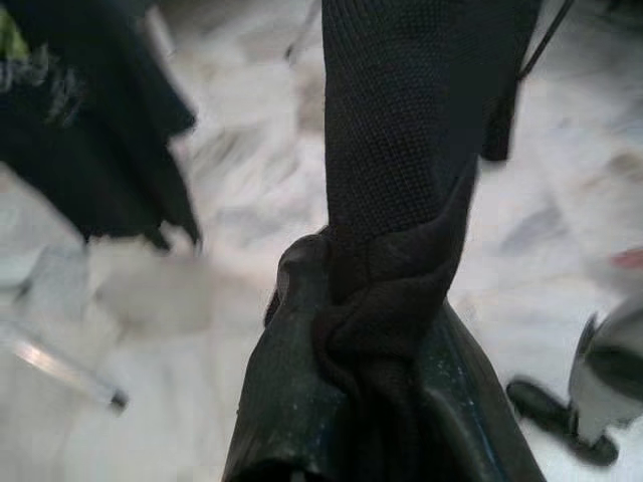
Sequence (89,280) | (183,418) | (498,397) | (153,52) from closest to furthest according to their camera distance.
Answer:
1. (498,397)
2. (153,52)
3. (183,418)
4. (89,280)

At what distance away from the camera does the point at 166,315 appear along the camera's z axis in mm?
948

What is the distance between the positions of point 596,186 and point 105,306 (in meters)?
1.24

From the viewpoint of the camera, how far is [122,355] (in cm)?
91.2

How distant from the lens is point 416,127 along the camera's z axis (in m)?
0.06

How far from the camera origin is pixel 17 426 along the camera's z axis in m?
0.87

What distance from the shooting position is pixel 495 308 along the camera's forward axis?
2.833 ft

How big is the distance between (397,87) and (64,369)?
92.2 centimetres

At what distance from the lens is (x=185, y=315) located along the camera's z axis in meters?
0.94

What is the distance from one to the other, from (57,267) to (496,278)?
1114 mm

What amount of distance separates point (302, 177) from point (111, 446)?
0.78 metres

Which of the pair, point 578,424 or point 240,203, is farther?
point 240,203

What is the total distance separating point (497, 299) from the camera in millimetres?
872

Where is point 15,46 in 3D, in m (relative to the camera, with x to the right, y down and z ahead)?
(-0.400, -0.260, 0.517)

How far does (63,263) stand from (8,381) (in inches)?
12.02

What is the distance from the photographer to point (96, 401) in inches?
34.34

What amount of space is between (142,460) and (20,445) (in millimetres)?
283

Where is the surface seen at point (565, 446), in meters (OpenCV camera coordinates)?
(0.432, 0.358, 0.703)

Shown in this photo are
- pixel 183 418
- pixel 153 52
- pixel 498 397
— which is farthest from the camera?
pixel 183 418

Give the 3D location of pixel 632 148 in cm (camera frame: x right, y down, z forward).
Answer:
(79.6, -24.8, 101.1)

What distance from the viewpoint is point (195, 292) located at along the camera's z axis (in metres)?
0.97

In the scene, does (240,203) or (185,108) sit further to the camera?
(240,203)

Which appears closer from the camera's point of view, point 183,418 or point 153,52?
point 153,52
